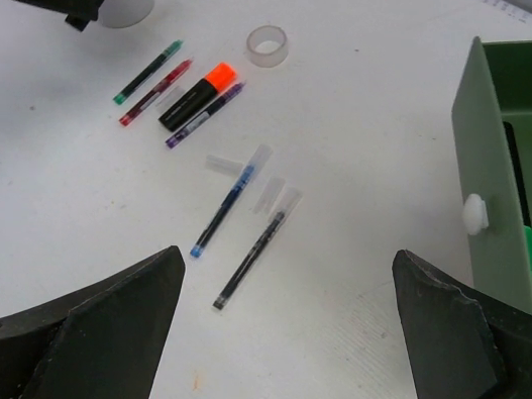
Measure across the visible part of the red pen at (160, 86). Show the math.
True size ≈ 11.7 cm
Edge pixels: (122, 123), (191, 59)
Size in pixels = √((191 − 122)² + (123 − 59)²) = 94 px
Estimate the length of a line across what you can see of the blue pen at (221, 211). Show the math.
True size ≈ 14.1 cm
Edge pixels: (192, 254), (267, 147)
Size in pixels = √((267 − 192)² + (254 − 147)²) = 131 px
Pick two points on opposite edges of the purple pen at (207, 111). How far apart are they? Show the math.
True size ≈ 11.8 cm
Edge pixels: (167, 145), (243, 82)
Size in pixels = √((243 − 167)² + (145 − 82)²) = 99 px
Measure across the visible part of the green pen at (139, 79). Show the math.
True size ≈ 11.8 cm
Edge pixels: (115, 102), (182, 40)
Size in pixels = √((182 − 115)² + (102 − 40)²) = 91 px
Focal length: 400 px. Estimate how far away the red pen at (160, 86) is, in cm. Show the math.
Depth = focal length × true size ÷ size in pixels = 400 × 11.7 ÷ 94 = 49.8 cm
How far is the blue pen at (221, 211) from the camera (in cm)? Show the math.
Depth = focal length × true size ÷ size in pixels = 400 × 14.1 ÷ 131 = 43.1 cm
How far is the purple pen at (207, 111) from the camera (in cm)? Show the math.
Depth = focal length × true size ÷ size in pixels = 400 × 11.8 ÷ 99 = 47.7 cm
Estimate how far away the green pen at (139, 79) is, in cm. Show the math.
Depth = focal length × true size ÷ size in pixels = 400 × 11.8 ÷ 91 = 51.9 cm
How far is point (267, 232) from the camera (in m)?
0.396
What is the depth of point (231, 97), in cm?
46.8
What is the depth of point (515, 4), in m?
0.531
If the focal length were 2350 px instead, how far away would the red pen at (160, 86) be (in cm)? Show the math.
Depth = focal length × true size ÷ size in pixels = 2350 × 11.7 ÷ 94 = 292.5 cm
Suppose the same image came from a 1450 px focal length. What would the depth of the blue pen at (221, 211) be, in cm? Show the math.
Depth = focal length × true size ÷ size in pixels = 1450 × 14.1 ÷ 131 = 156.1 cm
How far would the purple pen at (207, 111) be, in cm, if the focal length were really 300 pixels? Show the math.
Depth = focal length × true size ÷ size in pixels = 300 × 11.8 ÷ 99 = 35.8 cm
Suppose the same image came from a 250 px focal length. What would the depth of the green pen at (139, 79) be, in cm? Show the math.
Depth = focal length × true size ÷ size in pixels = 250 × 11.8 ÷ 91 = 32.4 cm
